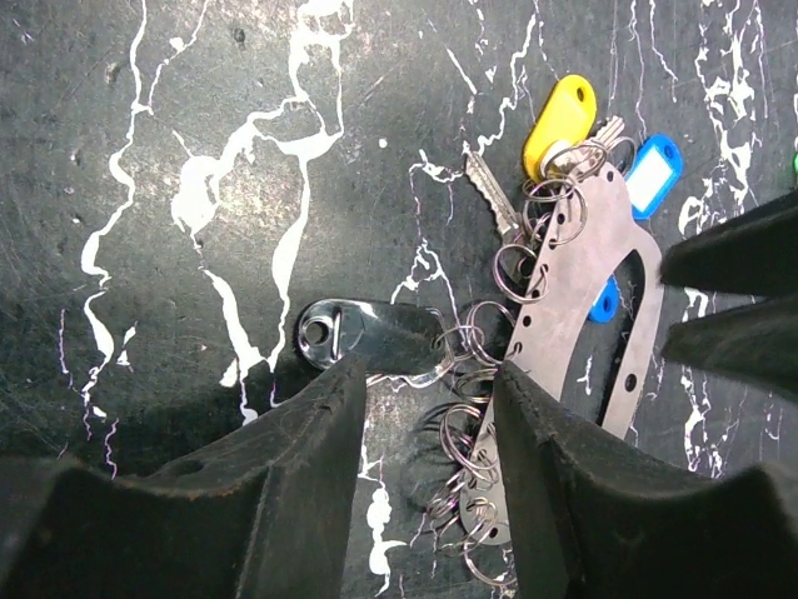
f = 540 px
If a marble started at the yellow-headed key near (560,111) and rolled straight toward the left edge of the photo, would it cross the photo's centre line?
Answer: yes
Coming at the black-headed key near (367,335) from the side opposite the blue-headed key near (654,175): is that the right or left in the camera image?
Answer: left
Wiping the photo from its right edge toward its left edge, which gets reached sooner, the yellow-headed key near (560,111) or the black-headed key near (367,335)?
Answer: the yellow-headed key
